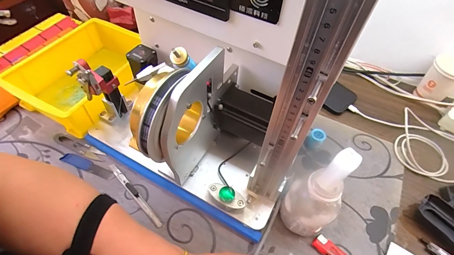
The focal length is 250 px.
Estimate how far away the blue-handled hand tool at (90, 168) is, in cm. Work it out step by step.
Edge pixels: (63, 156), (113, 176)
Actual span across the line of sight: about 9.6 cm
Span in the image = sqrt((113 - 63)^2 + (176 - 156)^2) = 54 px
Distance = focal length * actual span / span in the image = 250 * 9.6 / 54 = 44.4 cm
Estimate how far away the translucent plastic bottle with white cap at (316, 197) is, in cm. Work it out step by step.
Edge pixels: (347, 147), (302, 236)
Actual span across the line of sight: about 13.0 cm
Span in the image = sqrt((347 - 302)^2 + (236 - 147)^2) = 100 px
Distance = focal length * actual span / span in the image = 250 * 13.0 / 100 = 32.5 cm
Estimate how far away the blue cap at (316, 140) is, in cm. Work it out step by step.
Edge pixels: (321, 129), (308, 150)
Actual span across the line of sight: about 4.7 cm
Span in the image = sqrt((321 - 308)^2 + (150 - 129)^2) = 25 px
Distance = focal length * actual span / span in the image = 250 * 4.7 / 25 = 47.0 cm
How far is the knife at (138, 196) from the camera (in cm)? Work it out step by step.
Edge pixels: (110, 164), (161, 226)
Actual span across the line of sight: about 13.3 cm
Span in the image = sqrt((161 - 110)^2 + (226 - 164)^2) = 80 px
Distance = focal length * actual span / span in the image = 250 * 13.3 / 80 = 41.6 cm
